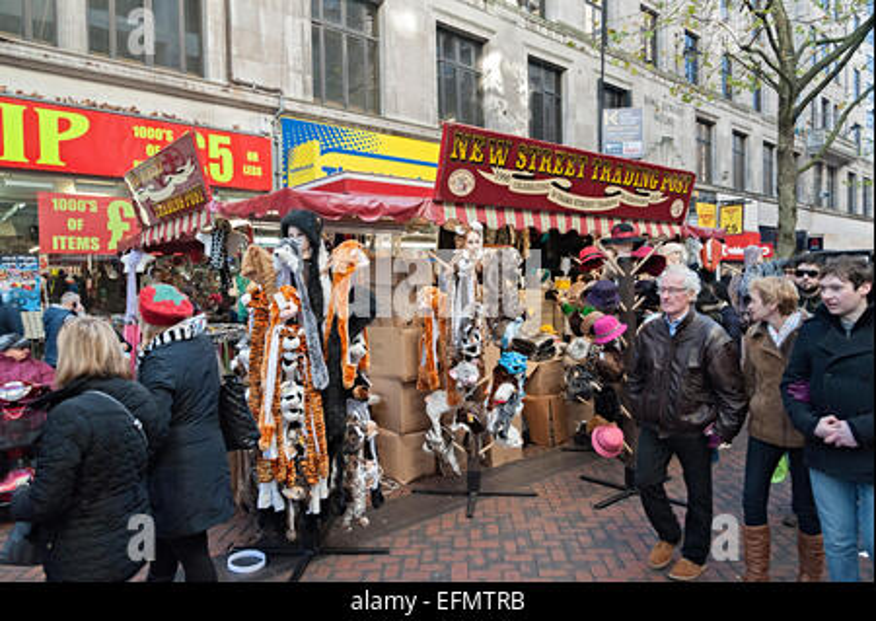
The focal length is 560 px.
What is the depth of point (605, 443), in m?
4.609
